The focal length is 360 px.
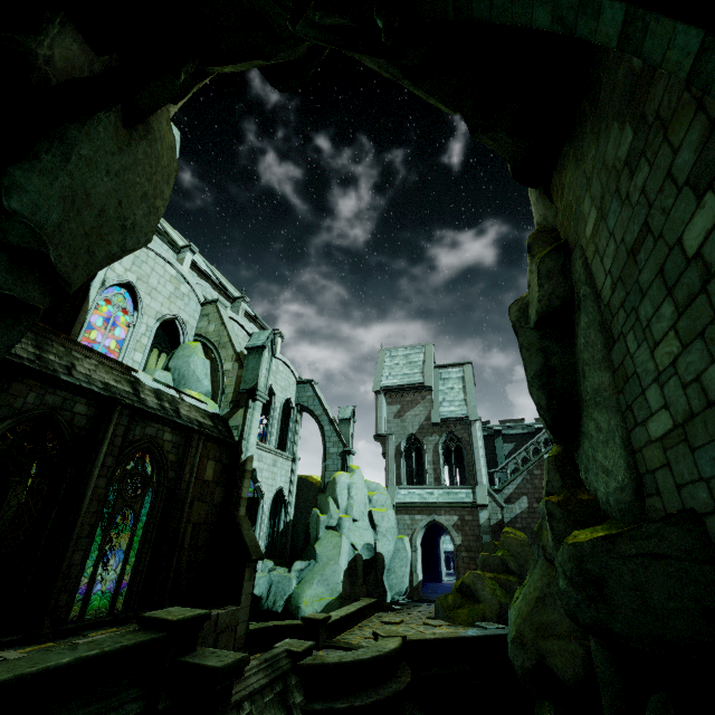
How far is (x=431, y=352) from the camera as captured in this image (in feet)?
113

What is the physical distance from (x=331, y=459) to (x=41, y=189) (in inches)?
893

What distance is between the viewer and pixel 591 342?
8.84 meters

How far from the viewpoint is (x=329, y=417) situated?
90.8 ft

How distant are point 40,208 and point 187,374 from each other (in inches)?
462

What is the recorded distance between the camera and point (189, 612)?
276 inches

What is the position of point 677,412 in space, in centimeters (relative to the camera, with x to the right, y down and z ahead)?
(516, 89, 576)

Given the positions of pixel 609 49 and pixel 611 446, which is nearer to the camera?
pixel 609 49

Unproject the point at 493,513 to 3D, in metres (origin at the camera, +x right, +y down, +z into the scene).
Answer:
(9.88, 11.35, 26.03)

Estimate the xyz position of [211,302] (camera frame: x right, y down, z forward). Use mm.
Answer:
(-8175, -3101, 20047)

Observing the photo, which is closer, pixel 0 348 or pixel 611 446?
pixel 0 348

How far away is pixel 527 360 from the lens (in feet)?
37.2

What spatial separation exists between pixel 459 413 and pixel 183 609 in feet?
83.5

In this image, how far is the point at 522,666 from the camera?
1121cm

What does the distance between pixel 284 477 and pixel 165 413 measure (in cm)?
1521

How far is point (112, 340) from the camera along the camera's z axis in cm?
3175

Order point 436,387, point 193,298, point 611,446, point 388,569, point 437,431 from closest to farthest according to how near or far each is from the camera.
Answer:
point 611,446
point 193,298
point 388,569
point 437,431
point 436,387

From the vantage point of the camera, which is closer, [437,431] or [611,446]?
[611,446]

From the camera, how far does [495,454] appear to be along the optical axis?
30672 millimetres

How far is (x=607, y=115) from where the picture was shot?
6887mm

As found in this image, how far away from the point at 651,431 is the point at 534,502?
2268 cm

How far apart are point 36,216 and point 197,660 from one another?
8.39 meters

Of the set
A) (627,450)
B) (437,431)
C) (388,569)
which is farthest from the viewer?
(437,431)
